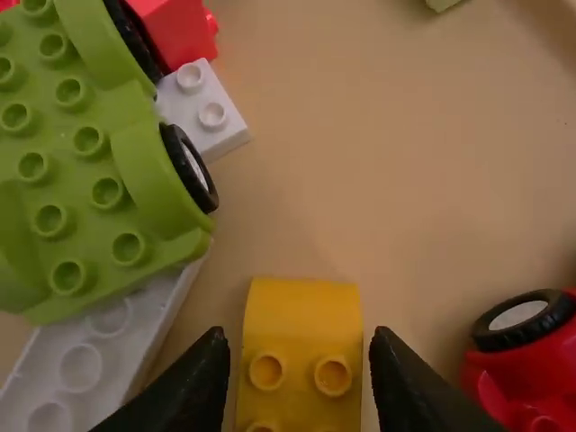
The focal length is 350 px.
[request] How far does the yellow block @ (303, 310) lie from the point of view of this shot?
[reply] 3.5 inches
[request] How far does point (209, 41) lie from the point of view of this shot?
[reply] 4.9 inches
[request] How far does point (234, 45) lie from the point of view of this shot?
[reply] 5.2 inches
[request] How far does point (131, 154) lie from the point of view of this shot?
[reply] 3.3 inches
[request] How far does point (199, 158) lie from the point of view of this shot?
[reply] 4.4 inches
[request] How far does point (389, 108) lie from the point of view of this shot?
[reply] 5.0 inches
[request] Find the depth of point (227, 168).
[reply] 4.8 inches
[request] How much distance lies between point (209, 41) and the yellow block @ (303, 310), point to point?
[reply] 3.9 inches
